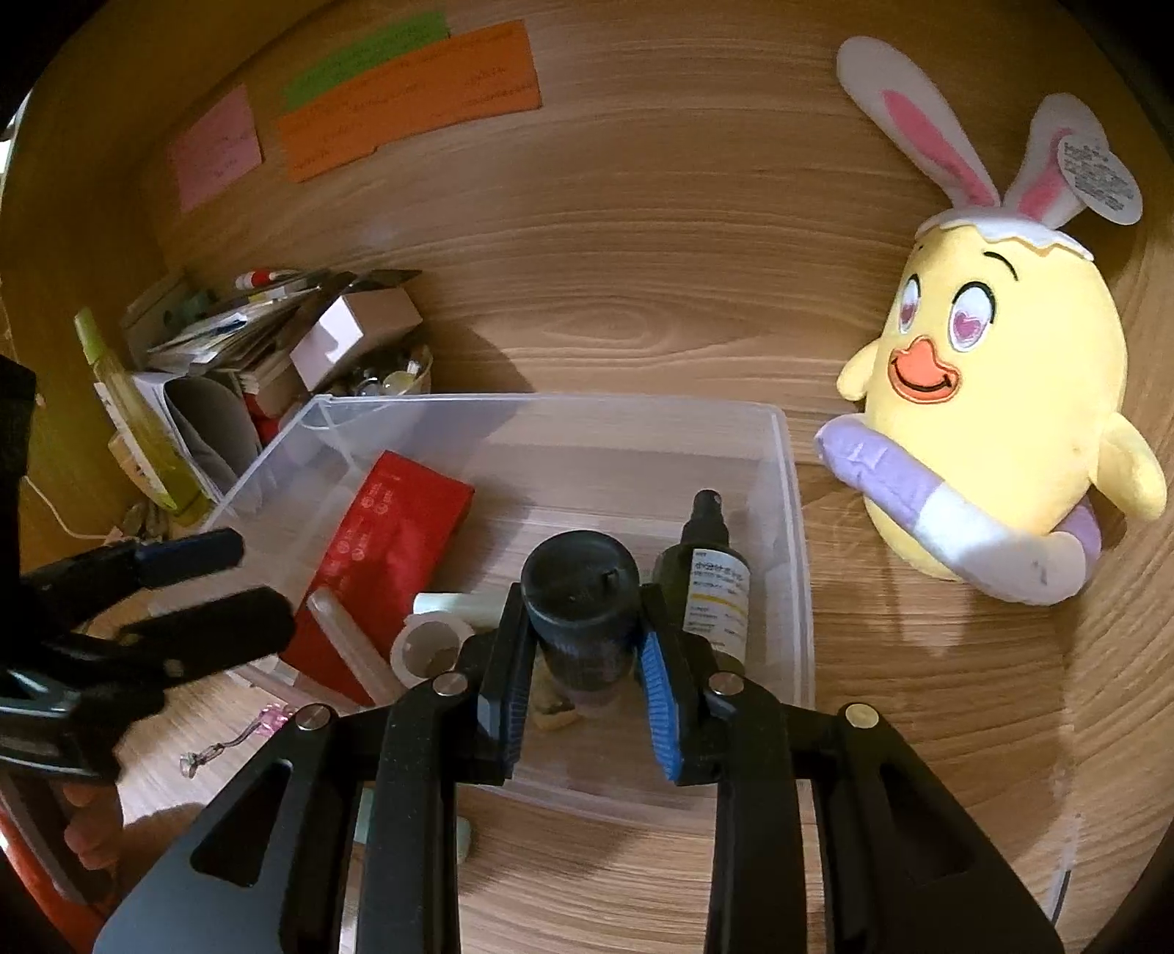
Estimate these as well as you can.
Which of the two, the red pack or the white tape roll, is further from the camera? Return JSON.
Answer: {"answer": "red pack"}
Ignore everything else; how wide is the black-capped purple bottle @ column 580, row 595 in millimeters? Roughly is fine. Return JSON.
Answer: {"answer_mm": 25}
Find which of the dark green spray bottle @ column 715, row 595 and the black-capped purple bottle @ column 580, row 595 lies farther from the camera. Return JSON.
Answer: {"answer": "dark green spray bottle"}
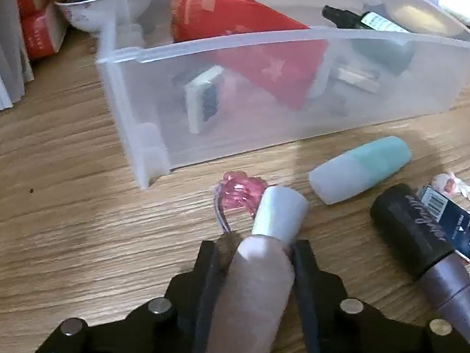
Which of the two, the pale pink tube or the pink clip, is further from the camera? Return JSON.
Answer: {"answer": "pink clip"}
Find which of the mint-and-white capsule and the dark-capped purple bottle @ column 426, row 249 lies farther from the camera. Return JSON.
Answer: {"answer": "mint-and-white capsule"}
